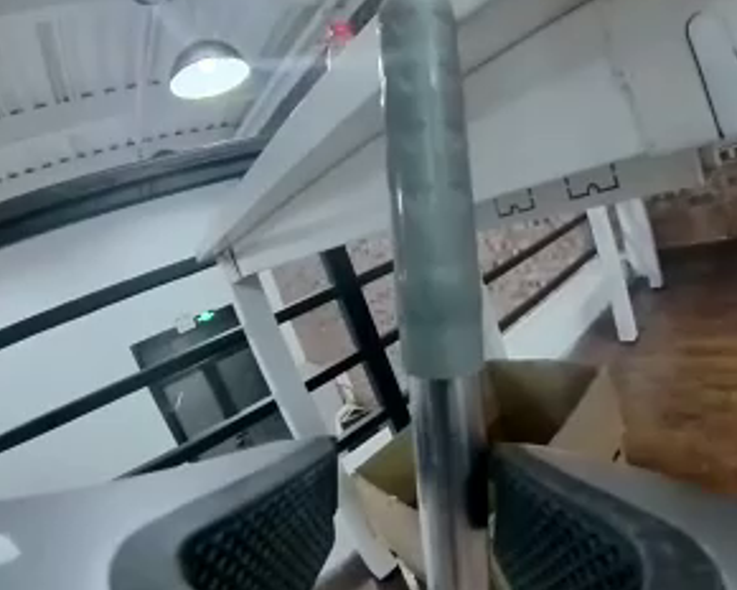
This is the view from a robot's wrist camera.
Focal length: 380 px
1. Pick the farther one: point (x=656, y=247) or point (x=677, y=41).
Point (x=656, y=247), I'd say.
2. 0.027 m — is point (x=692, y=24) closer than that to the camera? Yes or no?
no
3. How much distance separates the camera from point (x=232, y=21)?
The depth is 3.02 m.
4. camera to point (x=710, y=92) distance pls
Depth: 0.07 m.
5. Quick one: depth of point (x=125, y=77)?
I'd say 3.26 m.
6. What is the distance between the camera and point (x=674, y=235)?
Approximately 1.54 m.
